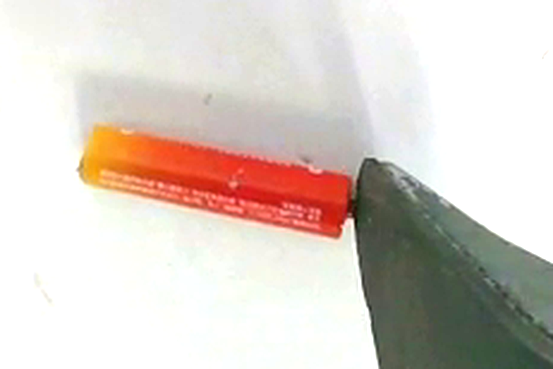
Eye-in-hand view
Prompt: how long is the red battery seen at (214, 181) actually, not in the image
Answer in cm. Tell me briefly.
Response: My estimate is 4.4 centimetres.

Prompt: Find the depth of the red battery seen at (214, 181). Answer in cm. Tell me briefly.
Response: It's roughly 15.0 centimetres from the lens.

